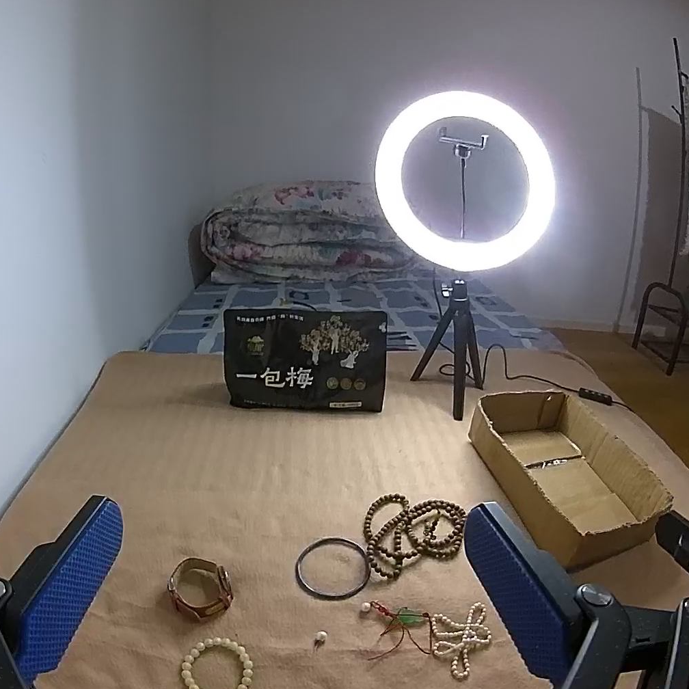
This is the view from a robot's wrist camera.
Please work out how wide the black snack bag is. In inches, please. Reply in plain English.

That'd be about 5.6 inches.

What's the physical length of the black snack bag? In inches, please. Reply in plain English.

Around 9.1 inches long.

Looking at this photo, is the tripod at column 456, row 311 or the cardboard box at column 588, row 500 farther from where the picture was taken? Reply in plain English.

The tripod, by depth.

